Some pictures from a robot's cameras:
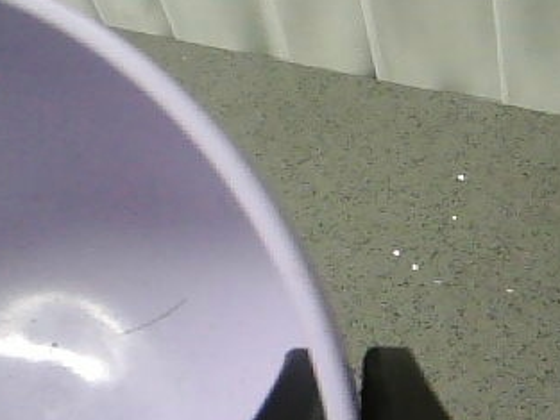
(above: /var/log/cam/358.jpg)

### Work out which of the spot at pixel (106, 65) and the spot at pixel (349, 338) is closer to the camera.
The spot at pixel (106, 65).

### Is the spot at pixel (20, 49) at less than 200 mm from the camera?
Yes.

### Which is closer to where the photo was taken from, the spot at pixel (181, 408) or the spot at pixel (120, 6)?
The spot at pixel (181, 408).

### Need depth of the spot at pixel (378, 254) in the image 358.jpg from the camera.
~668 mm.

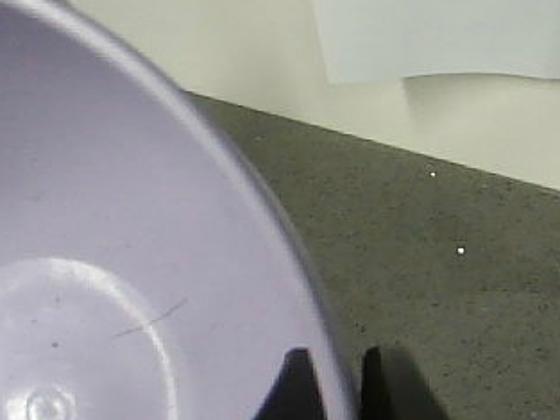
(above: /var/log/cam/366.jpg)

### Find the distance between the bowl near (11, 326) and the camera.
~172 mm.

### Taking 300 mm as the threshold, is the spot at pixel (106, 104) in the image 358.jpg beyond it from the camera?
No.

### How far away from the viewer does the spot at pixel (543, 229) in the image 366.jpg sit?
~642 mm.

